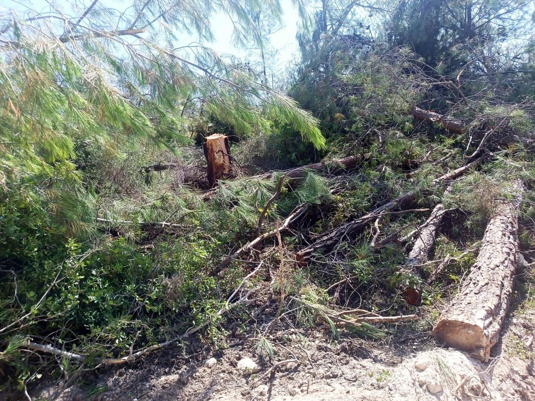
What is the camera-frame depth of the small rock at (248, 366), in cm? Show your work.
Opposite edges: (236, 367), (260, 367)
Real size parallel to the image plane ≈ 16.4 cm
Size in the image = 260 - 236 = 24 px
Focal length ≈ 380 px
Distance = focal length · real size / size in the image = 380 · 16.4 / 24 = 259.7 cm
